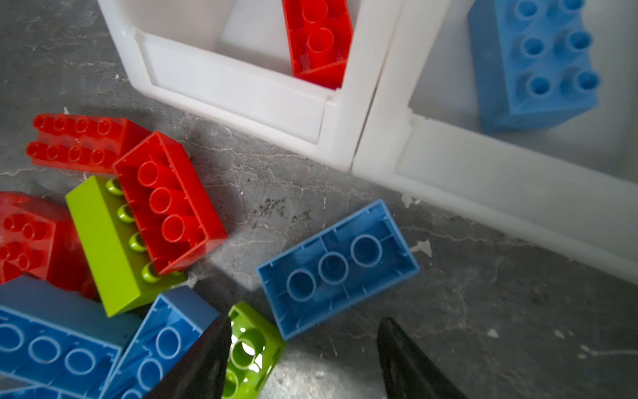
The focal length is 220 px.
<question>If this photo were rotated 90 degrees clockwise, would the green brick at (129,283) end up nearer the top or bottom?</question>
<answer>Top</answer>
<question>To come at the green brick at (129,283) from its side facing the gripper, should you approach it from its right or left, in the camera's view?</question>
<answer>Right</answer>
